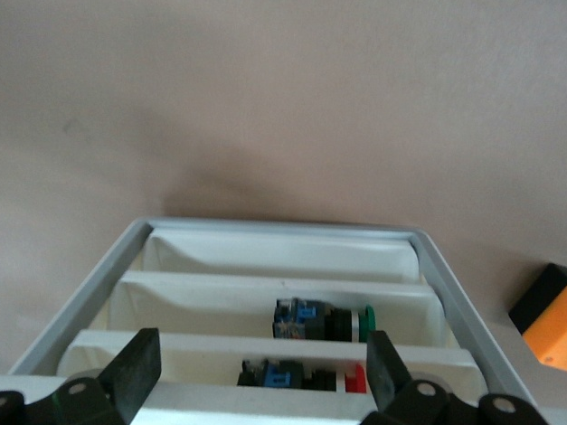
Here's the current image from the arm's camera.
**Work out how far the green-capped button at 328,322 is from the camera's viewpoint.**
268 mm

**For the log: distance between the green-capped button at 328,322 and the spot at 360,212?**
118 mm

**Report the depth value at the spot at 144,245.**
326 mm

